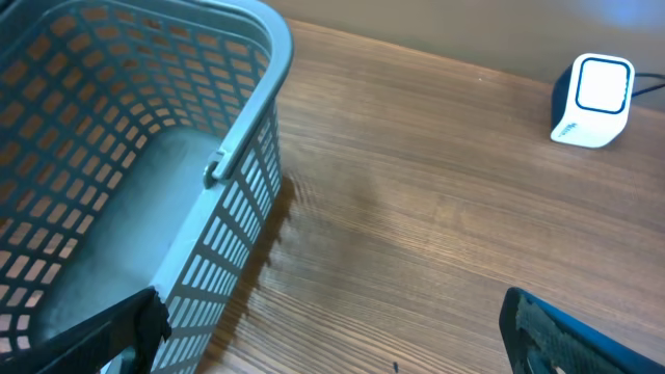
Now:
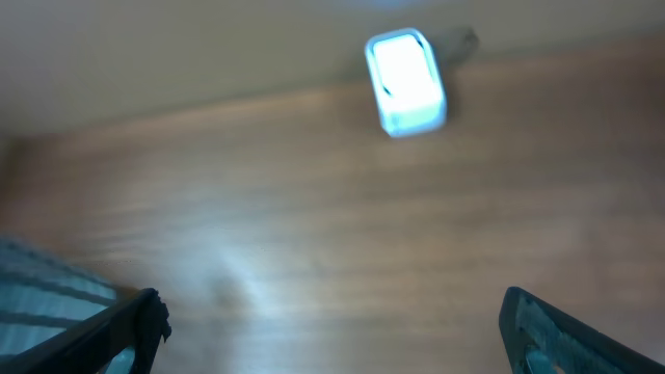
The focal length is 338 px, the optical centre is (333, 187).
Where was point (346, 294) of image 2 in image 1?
[475, 253]
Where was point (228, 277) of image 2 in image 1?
[373, 197]
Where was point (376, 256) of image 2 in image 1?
[509, 233]
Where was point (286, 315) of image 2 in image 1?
[418, 248]
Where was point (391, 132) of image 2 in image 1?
[554, 134]
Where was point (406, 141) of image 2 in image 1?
[562, 147]
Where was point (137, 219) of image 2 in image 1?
[296, 112]
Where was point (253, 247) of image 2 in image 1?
[401, 181]
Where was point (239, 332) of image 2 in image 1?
[374, 245]
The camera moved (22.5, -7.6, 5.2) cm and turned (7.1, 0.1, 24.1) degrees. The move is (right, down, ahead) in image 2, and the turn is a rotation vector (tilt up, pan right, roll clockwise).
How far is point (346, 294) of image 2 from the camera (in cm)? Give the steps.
Match in image 1: (475, 253)
Lens distortion: small
Without the rotation = (475, 253) rotated by (-7.1, -0.1, -24.1) degrees = (501, 230)
Parallax in x = 501 − 346 = 155 px
Pixels from centre = 501 − 333 = 168 px
Depth = (focal length × move right − pixels from centre × move ahead) / parallax = (338 × 22.5 − 168 × 5.2) / 155 = (7605 − 873.6) / 155 = 6731.4 / 155 = 43.4 cm
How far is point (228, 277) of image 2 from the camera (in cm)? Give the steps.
Match in image 1: (373, 197)
Lens distortion: small
Without the rotation = (373, 197) rotated by (-7.1, -0.1, -24.1) degrees = (382, 221)
Parallax in x = 382 − 228 = 154 px
Pixels from centre = 382 − 333 = 49 px
Depth = (focal length × move right − pixels from centre × move ahead) / parallax = (338 × 22.5 − 49 × 5.2) / 154 = (7605 − 254.8) / 154 = 7350.2 / 154 = 47.7 cm
